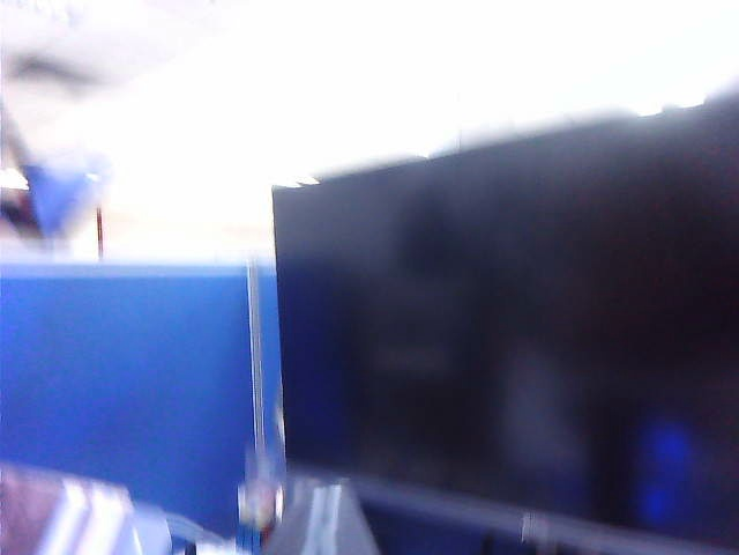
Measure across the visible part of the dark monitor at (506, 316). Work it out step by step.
True span ≈ 33.7 cm
Edges: (506, 143), (506, 502)
Span in pixels = 502 - 143 = 359 px
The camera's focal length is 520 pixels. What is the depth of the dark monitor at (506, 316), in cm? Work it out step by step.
Depth = focal length × true span / span in pixels = 520 × 33.7 / 359 = 48.8 cm
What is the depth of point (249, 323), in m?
0.912
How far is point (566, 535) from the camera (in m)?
0.467
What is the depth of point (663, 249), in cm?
42.0
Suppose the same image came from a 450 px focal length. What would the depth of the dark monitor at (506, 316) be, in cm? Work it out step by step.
Depth = focal length × true span / span in pixels = 450 × 33.7 / 359 = 42.2 cm
